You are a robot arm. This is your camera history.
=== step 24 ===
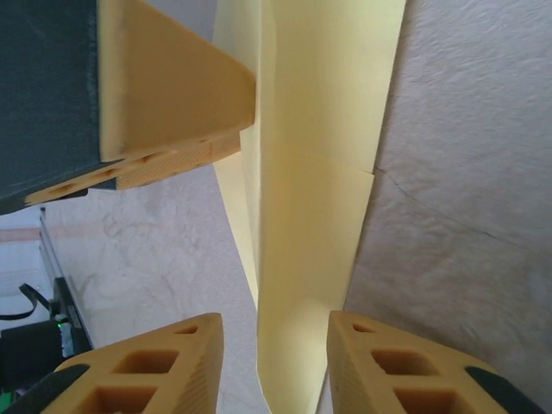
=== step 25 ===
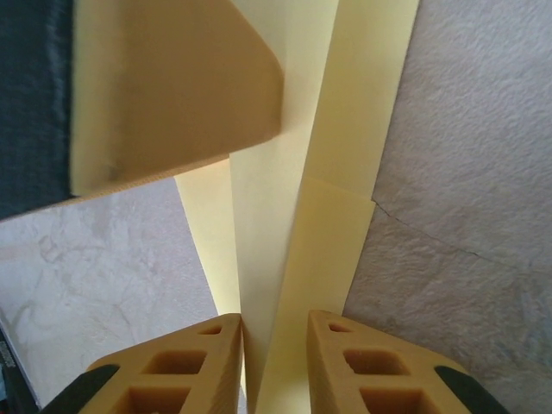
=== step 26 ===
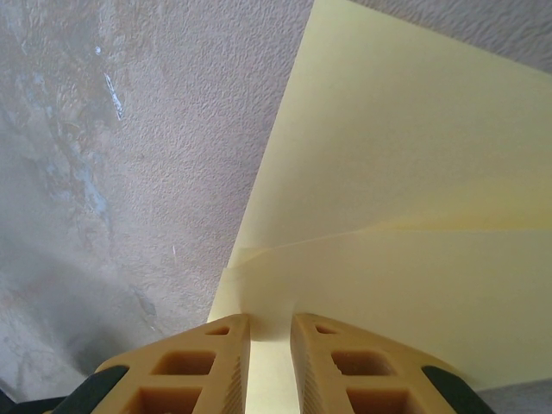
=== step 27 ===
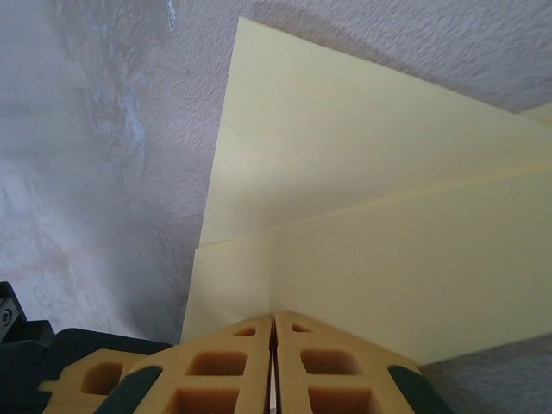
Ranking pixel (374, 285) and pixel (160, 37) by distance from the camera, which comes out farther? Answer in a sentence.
Pixel (160, 37) is the farther one.
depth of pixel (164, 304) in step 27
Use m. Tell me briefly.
Looks like 0.137 meters.
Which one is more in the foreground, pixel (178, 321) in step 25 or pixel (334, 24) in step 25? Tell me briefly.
Looks like pixel (334, 24) in step 25.
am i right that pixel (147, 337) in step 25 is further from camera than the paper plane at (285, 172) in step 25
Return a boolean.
True
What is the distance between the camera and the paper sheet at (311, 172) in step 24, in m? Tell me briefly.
About 0.105 meters.
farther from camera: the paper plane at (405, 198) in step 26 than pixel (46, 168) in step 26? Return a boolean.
False
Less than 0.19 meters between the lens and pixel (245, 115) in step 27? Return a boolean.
True
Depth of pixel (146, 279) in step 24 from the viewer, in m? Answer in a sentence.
It's about 0.221 meters away.
